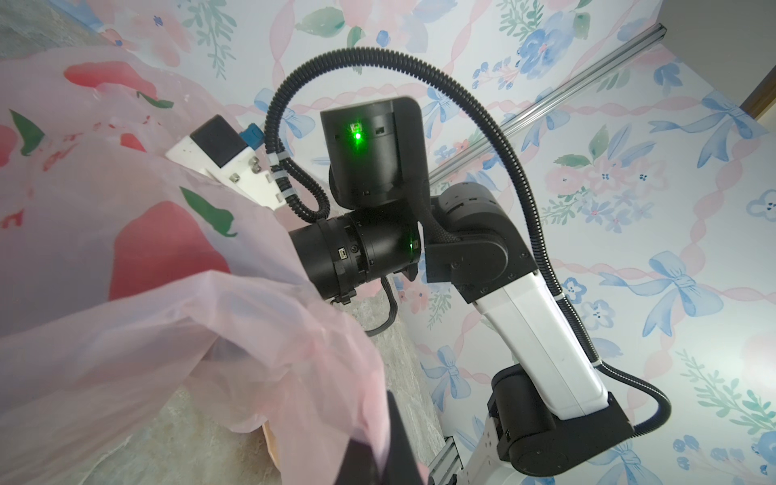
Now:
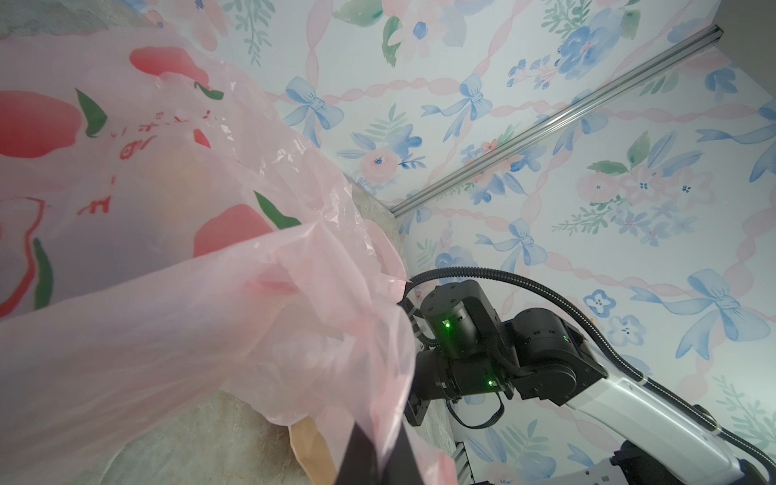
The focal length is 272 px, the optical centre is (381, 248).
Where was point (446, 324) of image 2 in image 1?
moved
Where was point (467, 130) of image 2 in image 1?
[438, 132]
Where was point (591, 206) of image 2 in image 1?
[559, 198]
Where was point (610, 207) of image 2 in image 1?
[576, 199]
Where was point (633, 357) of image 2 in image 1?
[603, 338]
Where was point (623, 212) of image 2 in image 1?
[588, 202]
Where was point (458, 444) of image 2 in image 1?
[448, 439]
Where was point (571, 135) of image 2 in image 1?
[537, 131]
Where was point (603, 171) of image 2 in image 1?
[568, 164]
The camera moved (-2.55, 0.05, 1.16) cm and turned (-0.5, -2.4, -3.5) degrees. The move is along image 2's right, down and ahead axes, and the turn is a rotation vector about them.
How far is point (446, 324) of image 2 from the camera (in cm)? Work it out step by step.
Match in image 1: it moved, so can't triangulate
Depth by eye ≈ 28.7 cm
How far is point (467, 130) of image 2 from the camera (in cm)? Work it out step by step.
Match in image 1: (438, 132)
Lens distortion: small
Without the rotation = (438, 132) rotated by (0.5, 2.4, 3.5) degrees = (457, 132)
Shift in x = 457 − 467 = -10 px
Pixels from centre = 457 − 381 = 76 px
Depth = (focal length × move right − pixels from centre × move ahead) ÷ shift = (272 × (-2.55) − 76 × 1.16) ÷ (-10) = (-693.6 − 88.16) ÷ (-10) = -781.76 ÷ (-10) = 78.2 cm
